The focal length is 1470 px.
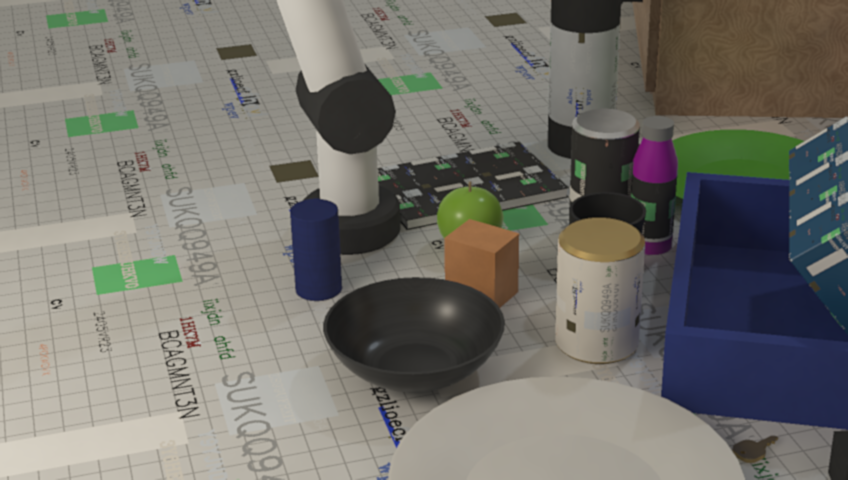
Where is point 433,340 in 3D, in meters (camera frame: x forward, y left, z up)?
(1.317, -0.009, -0.090)

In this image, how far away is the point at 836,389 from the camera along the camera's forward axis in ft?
3.88

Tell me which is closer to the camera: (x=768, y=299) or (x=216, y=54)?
(x=768, y=299)

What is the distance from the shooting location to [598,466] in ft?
3.79

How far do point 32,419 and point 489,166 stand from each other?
596 millimetres

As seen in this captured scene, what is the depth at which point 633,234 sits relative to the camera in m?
1.26

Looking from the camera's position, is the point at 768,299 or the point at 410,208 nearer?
the point at 768,299

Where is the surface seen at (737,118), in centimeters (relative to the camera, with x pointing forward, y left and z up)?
(173.6, -37.0, 14.3)

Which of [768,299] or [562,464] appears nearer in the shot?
[562,464]

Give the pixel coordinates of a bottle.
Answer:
(656, 182)

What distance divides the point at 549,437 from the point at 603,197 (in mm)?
283

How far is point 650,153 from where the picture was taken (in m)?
1.41

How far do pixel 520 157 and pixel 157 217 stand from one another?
0.40 meters

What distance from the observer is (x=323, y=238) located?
1358 mm

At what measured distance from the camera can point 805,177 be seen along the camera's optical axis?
4.293 ft

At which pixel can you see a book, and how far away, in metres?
(477,166), 1.609 metres

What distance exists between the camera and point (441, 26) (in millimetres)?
2021

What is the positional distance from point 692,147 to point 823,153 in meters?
0.32

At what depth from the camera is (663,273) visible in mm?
1423
